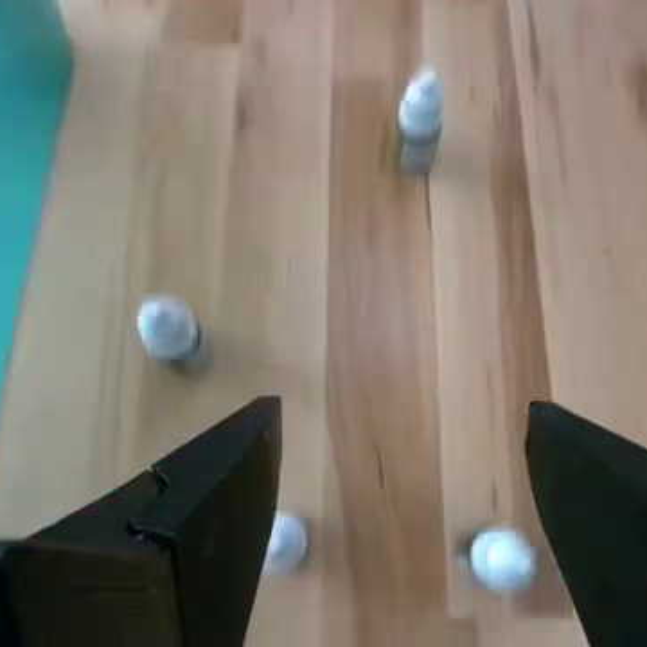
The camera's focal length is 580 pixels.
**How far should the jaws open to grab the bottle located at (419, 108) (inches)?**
~0.7 in.

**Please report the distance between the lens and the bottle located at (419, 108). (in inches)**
~8.6 in.

